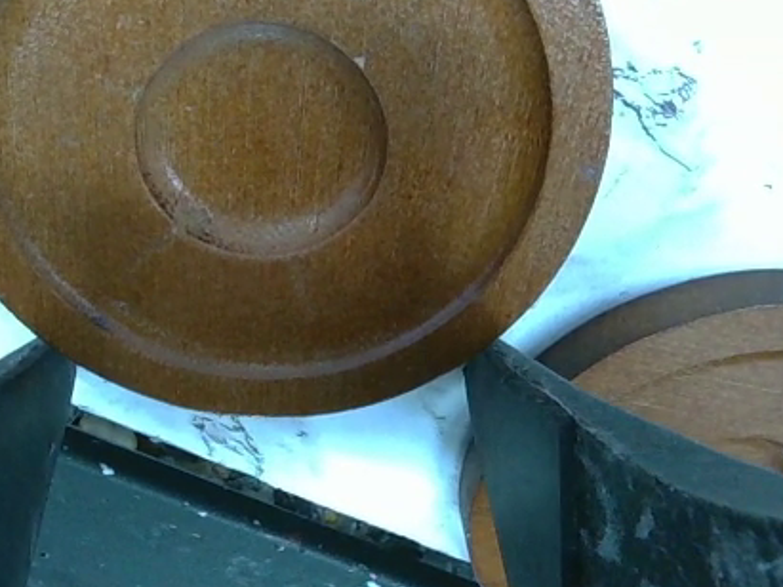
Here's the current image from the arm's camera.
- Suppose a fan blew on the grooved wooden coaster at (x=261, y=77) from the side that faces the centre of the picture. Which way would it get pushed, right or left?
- Left
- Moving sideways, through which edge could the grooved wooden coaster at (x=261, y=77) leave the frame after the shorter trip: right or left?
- Left
